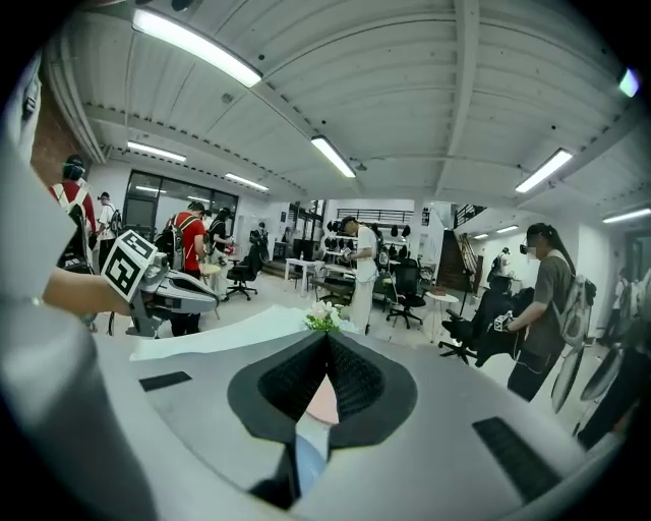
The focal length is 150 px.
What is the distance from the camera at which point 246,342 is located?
1.649 feet

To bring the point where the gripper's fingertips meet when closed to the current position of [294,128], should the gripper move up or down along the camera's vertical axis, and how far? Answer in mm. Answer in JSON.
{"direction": "up", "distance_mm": 2005}

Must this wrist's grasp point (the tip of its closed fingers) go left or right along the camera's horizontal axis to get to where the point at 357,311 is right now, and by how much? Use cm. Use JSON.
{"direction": "right", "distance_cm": 39.8}

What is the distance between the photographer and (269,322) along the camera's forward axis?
67.5 cm

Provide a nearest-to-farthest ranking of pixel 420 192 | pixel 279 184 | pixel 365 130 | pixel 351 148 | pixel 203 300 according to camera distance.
pixel 203 300
pixel 365 130
pixel 351 148
pixel 420 192
pixel 279 184

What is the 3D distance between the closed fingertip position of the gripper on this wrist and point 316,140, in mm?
2241

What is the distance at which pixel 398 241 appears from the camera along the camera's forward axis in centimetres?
316.0

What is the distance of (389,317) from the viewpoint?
251.8 centimetres

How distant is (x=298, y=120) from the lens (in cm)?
164.5

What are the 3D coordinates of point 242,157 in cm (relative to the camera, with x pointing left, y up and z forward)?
(187.6, 220.4, 285.3)

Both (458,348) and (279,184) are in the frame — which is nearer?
(458,348)

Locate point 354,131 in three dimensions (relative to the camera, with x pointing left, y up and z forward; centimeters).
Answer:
(-41.5, 183.3, 189.9)

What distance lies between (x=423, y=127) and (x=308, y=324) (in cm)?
253.8

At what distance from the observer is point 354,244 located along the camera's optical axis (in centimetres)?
357.8

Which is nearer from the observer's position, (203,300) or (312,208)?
(203,300)

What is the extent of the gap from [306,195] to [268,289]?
3.179m

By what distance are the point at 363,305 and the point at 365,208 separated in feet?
13.753

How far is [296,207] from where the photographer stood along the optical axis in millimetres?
5070

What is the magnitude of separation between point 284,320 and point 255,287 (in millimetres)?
3024

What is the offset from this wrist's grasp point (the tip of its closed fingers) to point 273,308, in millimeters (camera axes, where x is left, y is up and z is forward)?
(292, -246, 707)

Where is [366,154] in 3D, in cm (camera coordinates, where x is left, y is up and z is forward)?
(-72.5, 182.6, 243.3)

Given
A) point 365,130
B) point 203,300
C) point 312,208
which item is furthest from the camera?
point 312,208

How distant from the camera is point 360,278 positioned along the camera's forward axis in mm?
1831

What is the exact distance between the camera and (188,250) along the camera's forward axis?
4.141 ft

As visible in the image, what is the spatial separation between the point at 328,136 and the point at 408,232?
230.9 centimetres

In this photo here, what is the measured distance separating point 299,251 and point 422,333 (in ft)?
9.488
